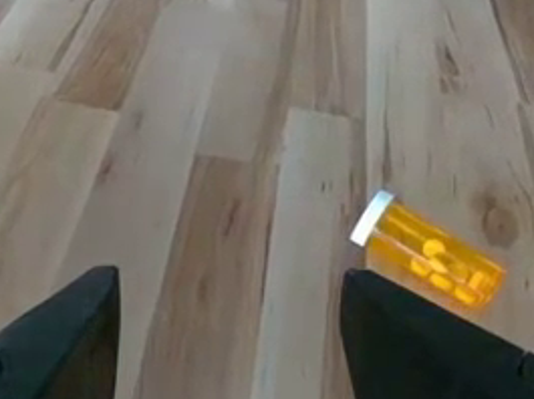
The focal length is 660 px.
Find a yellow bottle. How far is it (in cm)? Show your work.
Pixel: (418, 254)
Endpoints: (361, 217), (489, 301)
Size in the image = √((489 − 361)² + (301 − 217)²) = 153 px
True size ≈ 6.5 cm
Depth = focal length × true size ÷ size in the image = 660 × 6.5 ÷ 153 = 28.0 cm
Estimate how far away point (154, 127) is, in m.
0.35
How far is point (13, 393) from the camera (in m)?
0.06
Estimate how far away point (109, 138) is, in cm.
34.1
